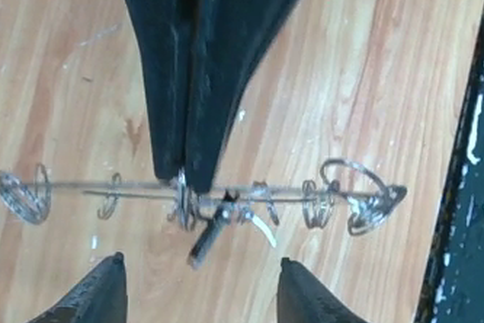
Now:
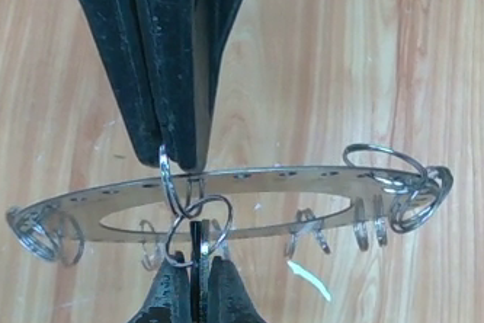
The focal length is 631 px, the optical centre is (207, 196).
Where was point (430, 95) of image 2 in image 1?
[396, 66]
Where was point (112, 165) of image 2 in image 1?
[79, 87]
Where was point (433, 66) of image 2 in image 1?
[404, 38]
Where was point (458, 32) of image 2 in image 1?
[432, 9]
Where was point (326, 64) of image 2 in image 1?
[304, 19]
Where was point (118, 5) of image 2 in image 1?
moved
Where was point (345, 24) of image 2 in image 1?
out of view
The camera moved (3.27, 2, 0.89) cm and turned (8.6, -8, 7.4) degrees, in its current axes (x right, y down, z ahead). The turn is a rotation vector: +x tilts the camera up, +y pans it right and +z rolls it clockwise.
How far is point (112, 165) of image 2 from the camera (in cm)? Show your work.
In image 1: (79, 87)
Lens distortion: small
Corrected for the turn = (79, 87) rotated by (-8.6, 8, -7.4) degrees = (163, 195)
Shift in x = 163 − 112 = 51 px
Pixels from centre = 163 − 207 = -44 px
Depth = (focal length × move right − pixels from centre × move ahead) ÷ shift = (631 × 3.27 − (-44) × 0.89) ÷ 51 = (2063.37 − (-39.16)) ÷ 51 = 2102.53 ÷ 51 = 41.2 cm
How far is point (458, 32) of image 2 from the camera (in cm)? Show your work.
In image 1: (432, 9)
Lens distortion: small
Corrected for the turn = (432, 9) rotated by (-8.6, 8, -7.4) degrees = (505, 67)
Shift in x = 505 − 458 = 47 px
Pixels from centre = 505 − 207 = 298 px
Depth = (focal length × move right − pixels from centre × move ahead) ÷ shift = (631 × 3.27 − 298 × 0.89) ÷ 47 = (2063.37 − 265.22) ÷ 47 = 1798.15 ÷ 47 = 38.3 cm
